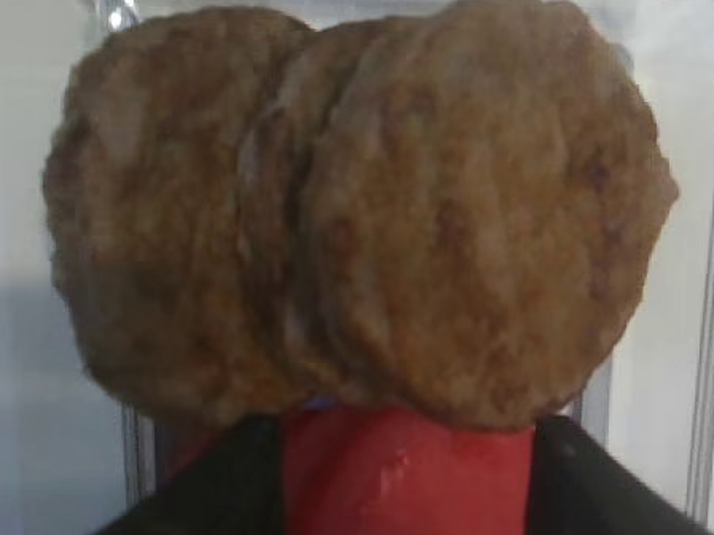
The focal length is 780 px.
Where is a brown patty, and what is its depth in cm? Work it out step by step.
Location: (160, 105)
Endpoints: (171, 419), (177, 16)
Apparent span = √((177 - 171)² + (419 - 16)²) = 403 px
Physical span ≈ 7.9 cm
Distance from the camera = focal length × physical span / apparent span = 780 × 7.9 / 403 = 15.3 cm
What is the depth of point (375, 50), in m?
0.14
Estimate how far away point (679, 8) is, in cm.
21.3
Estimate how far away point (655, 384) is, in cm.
23.3
